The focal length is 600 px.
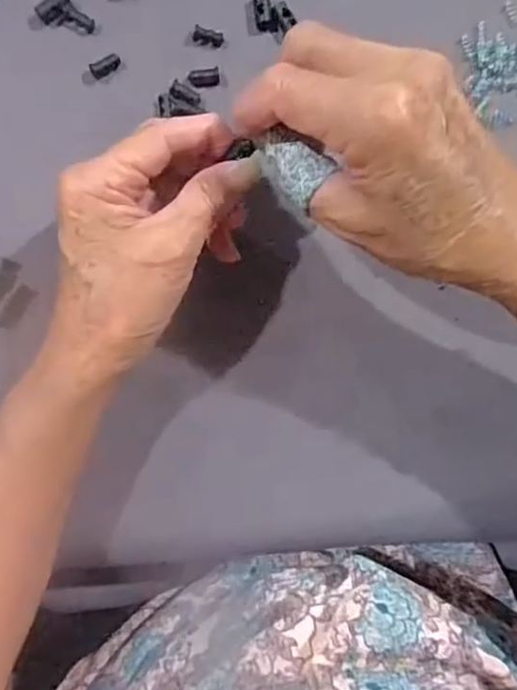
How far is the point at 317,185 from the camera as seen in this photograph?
0.242 meters

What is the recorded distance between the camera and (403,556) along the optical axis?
394 millimetres

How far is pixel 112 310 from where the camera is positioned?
24.4 cm

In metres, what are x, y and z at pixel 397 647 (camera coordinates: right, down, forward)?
(0.066, 0.146, 0.297)

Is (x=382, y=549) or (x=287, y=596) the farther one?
(x=382, y=549)

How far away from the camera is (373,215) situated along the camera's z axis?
9.05 inches

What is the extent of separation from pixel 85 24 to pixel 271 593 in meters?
0.331

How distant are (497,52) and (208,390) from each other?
0.250 meters

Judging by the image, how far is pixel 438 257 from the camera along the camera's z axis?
0.759 feet

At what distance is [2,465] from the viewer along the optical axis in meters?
0.250

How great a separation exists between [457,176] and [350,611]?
0.209 meters

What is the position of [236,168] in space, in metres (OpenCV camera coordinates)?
(-0.010, -0.079, 0.269)

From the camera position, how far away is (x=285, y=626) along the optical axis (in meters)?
0.304

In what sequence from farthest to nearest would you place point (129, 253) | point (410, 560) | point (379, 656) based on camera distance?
1. point (410, 560)
2. point (379, 656)
3. point (129, 253)

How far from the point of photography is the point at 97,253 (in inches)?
9.60

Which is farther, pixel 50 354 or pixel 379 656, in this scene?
pixel 379 656

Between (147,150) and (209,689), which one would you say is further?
(209,689)

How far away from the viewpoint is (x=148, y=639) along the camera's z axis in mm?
366

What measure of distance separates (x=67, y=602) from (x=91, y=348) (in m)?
0.172

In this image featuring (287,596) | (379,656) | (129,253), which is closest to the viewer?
(129,253)

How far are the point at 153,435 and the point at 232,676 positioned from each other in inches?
4.87

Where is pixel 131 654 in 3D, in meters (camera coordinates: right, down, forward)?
(-0.077, 0.187, 0.362)
